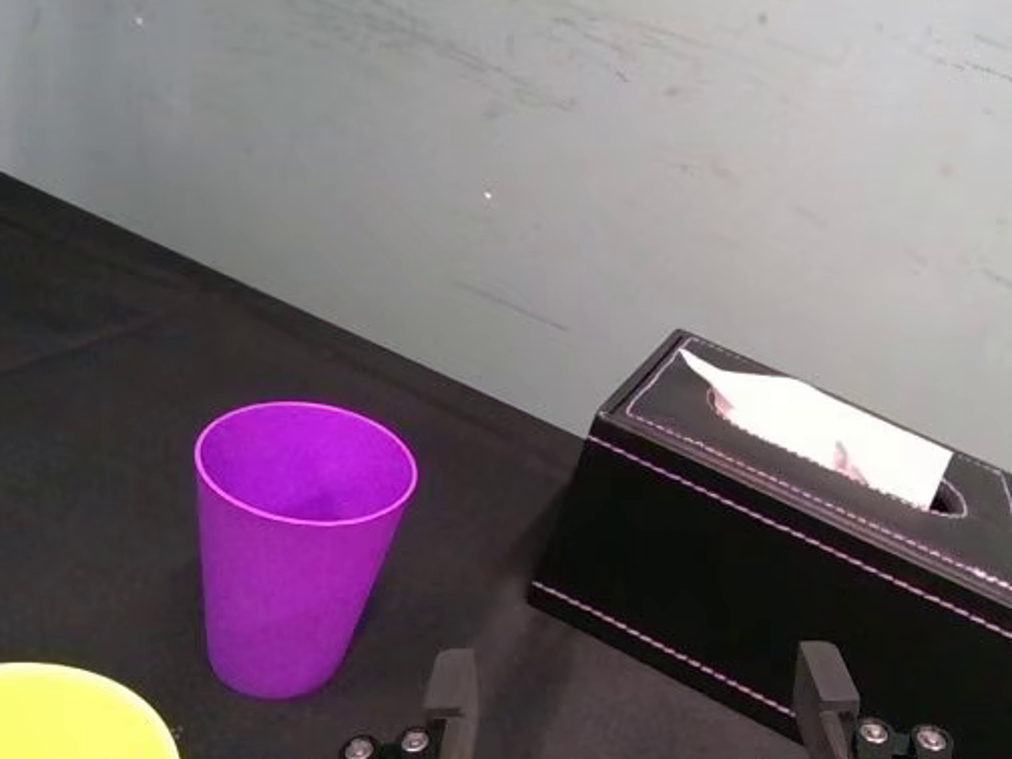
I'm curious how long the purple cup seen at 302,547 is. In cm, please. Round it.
9
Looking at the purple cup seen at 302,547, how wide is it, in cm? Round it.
6
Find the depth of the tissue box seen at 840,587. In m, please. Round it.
0.28
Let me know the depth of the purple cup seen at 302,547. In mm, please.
214
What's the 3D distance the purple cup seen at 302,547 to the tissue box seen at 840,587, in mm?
181
